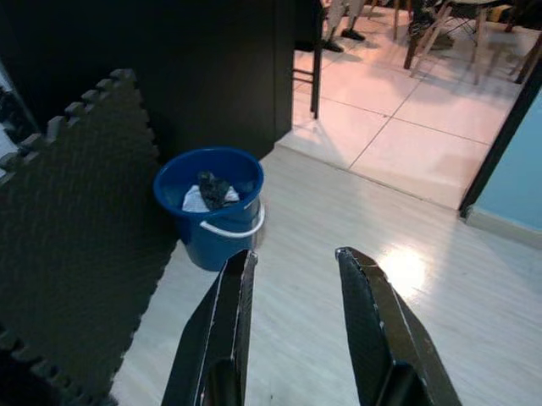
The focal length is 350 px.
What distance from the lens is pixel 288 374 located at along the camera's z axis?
0.814 m

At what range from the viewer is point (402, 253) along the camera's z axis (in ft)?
3.438

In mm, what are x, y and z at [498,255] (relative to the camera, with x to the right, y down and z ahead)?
(684, 151, 1046)

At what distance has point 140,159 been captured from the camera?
2.679 ft

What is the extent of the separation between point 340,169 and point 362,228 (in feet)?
1.009

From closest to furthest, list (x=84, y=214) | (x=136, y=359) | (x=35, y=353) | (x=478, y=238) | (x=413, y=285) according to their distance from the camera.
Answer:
1. (x=35, y=353)
2. (x=84, y=214)
3. (x=136, y=359)
4. (x=413, y=285)
5. (x=478, y=238)

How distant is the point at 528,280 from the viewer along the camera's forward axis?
0.984 m

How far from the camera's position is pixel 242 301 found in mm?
83

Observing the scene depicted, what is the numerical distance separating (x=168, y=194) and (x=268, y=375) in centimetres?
52.4

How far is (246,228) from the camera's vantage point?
89.2cm

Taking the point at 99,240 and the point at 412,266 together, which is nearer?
the point at 99,240

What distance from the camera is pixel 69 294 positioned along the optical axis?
24.23 inches

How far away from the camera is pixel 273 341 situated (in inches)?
34.10

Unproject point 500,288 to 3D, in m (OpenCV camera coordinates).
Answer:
(0.638, 0.233, 0.965)

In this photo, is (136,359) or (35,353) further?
(136,359)

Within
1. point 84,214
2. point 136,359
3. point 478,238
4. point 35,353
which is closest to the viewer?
point 35,353

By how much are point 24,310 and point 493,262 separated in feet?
3.781

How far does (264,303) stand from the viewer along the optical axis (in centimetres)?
93.6

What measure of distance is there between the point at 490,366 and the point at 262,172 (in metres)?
0.730

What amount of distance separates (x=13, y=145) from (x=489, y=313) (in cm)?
122.2

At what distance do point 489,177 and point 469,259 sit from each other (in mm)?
252

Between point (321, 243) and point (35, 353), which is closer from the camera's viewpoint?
point (35, 353)

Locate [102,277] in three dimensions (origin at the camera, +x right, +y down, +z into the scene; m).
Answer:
(-0.355, 0.150, 0.708)
